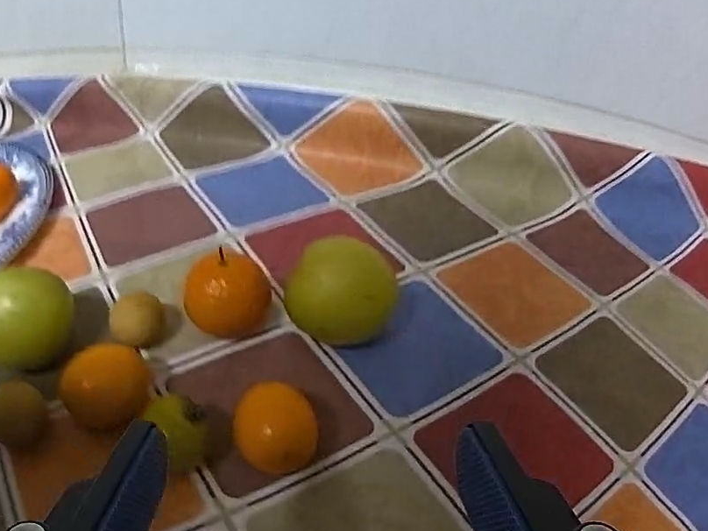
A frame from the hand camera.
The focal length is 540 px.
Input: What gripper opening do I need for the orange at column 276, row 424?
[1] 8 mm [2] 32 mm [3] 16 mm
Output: [2]
